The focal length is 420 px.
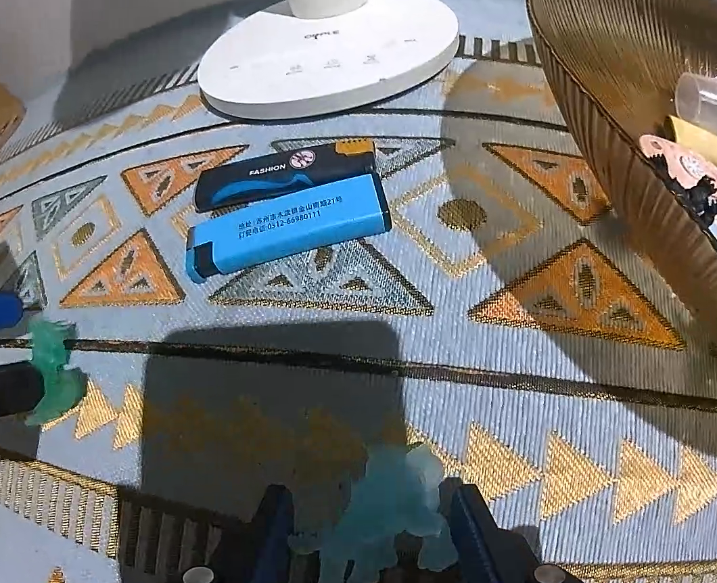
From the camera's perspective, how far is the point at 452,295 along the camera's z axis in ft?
0.477

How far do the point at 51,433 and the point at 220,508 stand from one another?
10.1 cm

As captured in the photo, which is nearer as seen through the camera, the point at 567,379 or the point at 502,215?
the point at 567,379

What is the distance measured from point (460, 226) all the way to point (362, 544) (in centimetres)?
12.0

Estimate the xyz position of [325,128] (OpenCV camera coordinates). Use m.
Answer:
(-0.017, -0.083, 0.198)

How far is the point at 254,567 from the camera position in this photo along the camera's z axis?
0.069 metres

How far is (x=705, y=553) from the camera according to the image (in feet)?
0.282

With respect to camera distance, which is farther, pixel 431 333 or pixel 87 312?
pixel 87 312

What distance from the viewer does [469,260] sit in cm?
15.1

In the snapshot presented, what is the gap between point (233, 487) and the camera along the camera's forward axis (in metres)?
0.126

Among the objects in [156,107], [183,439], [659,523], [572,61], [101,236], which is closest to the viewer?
[659,523]

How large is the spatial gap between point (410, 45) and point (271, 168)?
10.5 centimetres

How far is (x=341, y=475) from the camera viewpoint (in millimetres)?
123

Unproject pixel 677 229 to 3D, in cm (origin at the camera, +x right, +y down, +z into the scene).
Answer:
(7.0, -1.9, 7.3)

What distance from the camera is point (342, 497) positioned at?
0.119 meters

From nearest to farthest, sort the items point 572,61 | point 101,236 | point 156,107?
point 572,61 < point 101,236 < point 156,107

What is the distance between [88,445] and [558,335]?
0.192 metres

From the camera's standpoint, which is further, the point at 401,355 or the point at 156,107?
the point at 156,107

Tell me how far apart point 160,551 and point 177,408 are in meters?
0.055

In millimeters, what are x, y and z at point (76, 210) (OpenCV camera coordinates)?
(-173, -61, 215)

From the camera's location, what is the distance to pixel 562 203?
0.157 metres

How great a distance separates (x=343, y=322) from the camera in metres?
0.147

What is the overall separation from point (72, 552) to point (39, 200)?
0.240m
